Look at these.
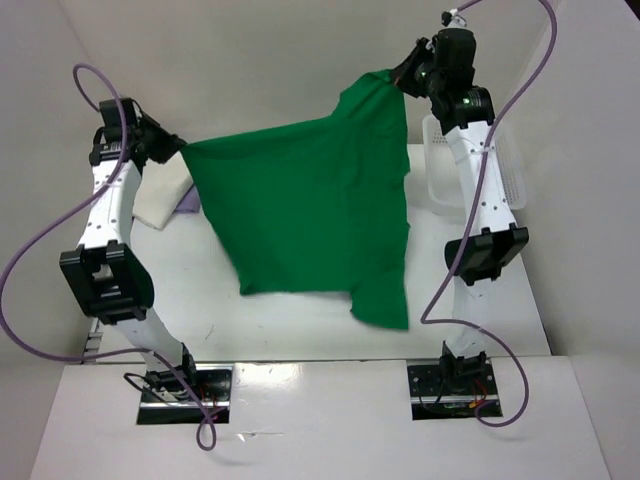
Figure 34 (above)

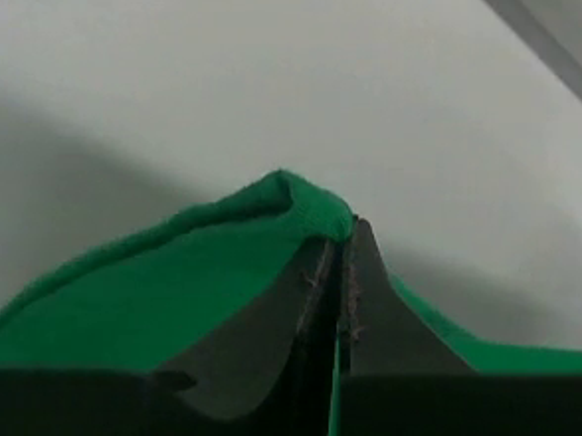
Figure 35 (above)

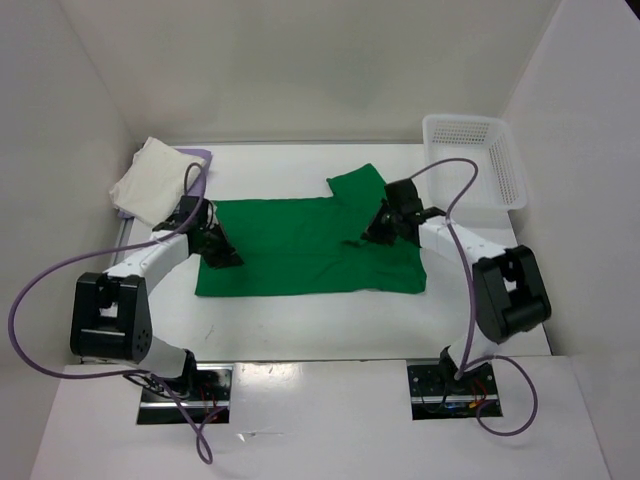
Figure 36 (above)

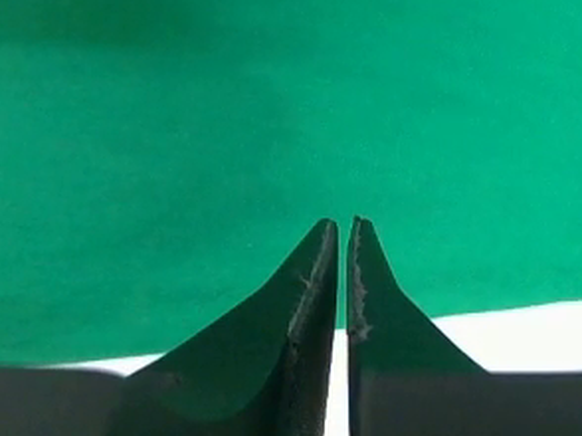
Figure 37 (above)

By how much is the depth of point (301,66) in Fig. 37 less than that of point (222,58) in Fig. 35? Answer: 24.6 centimeters
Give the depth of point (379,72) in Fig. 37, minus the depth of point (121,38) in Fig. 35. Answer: -20.2 centimeters
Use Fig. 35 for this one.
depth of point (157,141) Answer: 41.4 centimeters
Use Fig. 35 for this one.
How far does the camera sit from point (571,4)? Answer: 55.1 centimeters
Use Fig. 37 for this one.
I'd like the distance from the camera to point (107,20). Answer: 15.8 centimeters
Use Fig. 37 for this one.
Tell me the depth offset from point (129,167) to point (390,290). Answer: -7.2 centimeters
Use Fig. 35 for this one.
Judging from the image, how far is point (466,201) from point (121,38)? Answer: 28.7 centimeters
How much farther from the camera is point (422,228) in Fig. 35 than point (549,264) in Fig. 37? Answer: 27.3 centimeters
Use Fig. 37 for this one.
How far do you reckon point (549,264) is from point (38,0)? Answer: 19.3 centimeters
